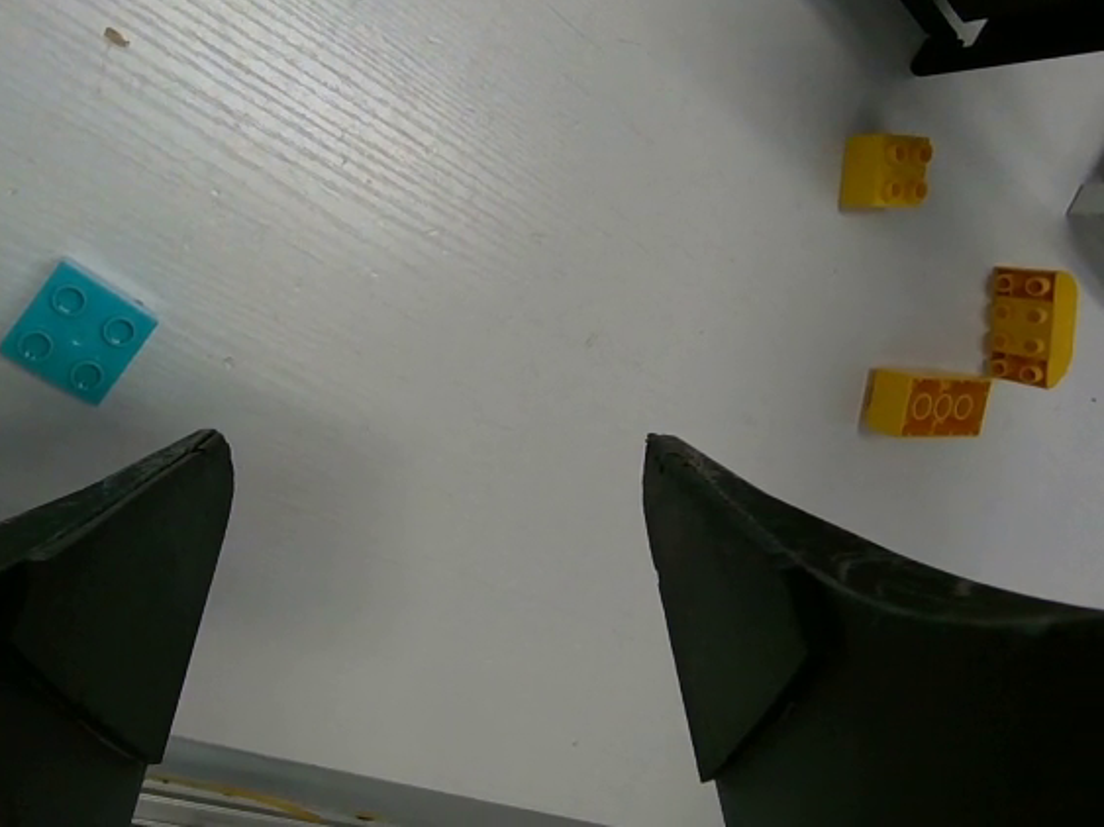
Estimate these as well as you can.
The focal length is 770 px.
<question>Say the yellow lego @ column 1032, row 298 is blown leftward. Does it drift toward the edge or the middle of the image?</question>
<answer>the middle</answer>
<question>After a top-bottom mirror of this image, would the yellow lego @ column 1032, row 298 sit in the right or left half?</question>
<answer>right</answer>
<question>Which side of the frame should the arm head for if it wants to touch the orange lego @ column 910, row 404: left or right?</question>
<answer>right</answer>
